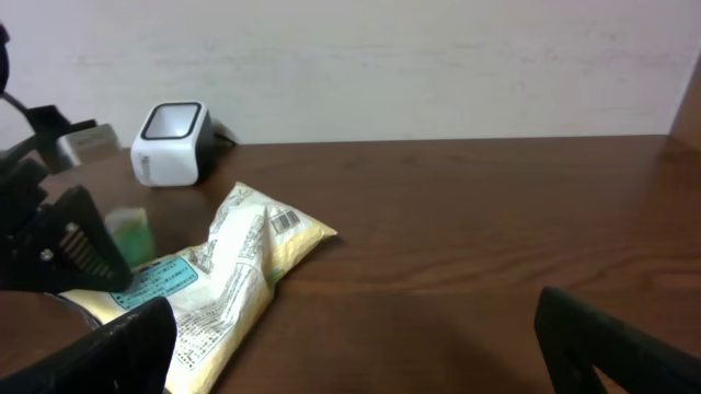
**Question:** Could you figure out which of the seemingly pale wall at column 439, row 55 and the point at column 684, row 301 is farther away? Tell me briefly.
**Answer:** The seemingly pale wall at column 439, row 55, by depth.

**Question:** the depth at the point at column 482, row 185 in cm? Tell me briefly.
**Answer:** 47 centimetres or so.

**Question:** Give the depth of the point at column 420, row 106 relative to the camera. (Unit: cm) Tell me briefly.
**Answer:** It's about 58 centimetres away.

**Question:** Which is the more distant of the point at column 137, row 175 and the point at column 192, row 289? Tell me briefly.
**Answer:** The point at column 137, row 175 lies farther out.

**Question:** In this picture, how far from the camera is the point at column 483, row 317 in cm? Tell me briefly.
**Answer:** It's roughly 29 centimetres from the lens.

